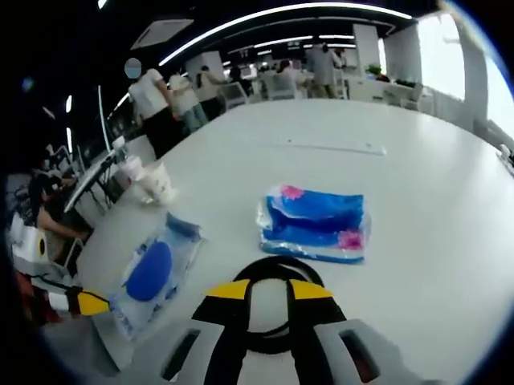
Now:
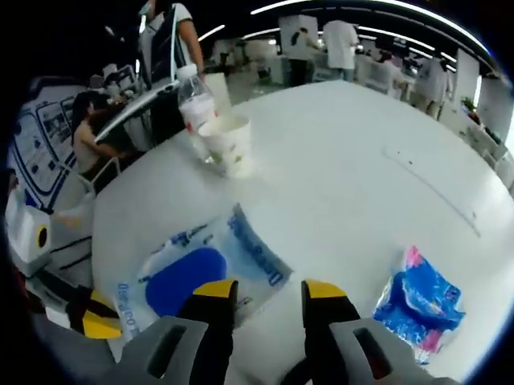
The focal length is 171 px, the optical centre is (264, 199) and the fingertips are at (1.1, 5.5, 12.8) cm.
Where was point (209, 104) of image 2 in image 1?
[137, 161]
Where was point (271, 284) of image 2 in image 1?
[193, 241]
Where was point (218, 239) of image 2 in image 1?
[162, 235]
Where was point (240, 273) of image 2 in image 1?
[176, 246]
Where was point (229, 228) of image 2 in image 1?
[166, 226]
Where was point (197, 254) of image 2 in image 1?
[152, 249]
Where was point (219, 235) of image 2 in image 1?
[161, 232]
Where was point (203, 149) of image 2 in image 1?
[141, 192]
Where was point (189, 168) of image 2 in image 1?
[137, 210]
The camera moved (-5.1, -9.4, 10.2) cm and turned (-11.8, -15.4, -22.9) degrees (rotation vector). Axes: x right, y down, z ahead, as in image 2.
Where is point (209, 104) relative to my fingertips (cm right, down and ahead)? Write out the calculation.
Match in image 1: (137, 161)
Lens distortion: too large to triangulate
Estimated depth ≈ 21.7 cm
Right of the camera ≈ -8.4 cm
Down from the camera ≈ -14.3 cm
Offset = (right, down, depth) - fingertips = (-8.4, -14.3, 21.7) - (1.1, 5.5, 12.8) = (-9.5, -19.8, 8.9) cm
If I closed now, would that point be between the fingertips? no
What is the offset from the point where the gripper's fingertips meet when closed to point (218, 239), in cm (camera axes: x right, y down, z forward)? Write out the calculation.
Match in image 1: (162, 235)
Lens distortion: large, but it mostly cancels out here
With the camera's turn undone = (162, 235) rotated by (11.8, 15.4, 22.9) degrees = (217, 169)
Disparity in y = 169 - 239 = -70 px
Pixels from centre = 169 - 199 = -30 px
Depth = (focal length · move down - pixels from centre · move ahead) / disparity = (171 · (-9.4) - (-30) · 10.2) / (-70) = (-1607.4 - (-306)) / (-70) = -1301.4 / (-70) = 18.6 cm
Right of the camera ≈ -5.3 cm
Down from the camera ≈ 4.5 cm
Offset = (right, down, depth) - fingertips = (-5.3, 4.5, 18.6) - (1.1, 5.5, 12.8) = (-6.4, -1.0, 5.8) cm
If I closed now, would that point be between the fingertips? no
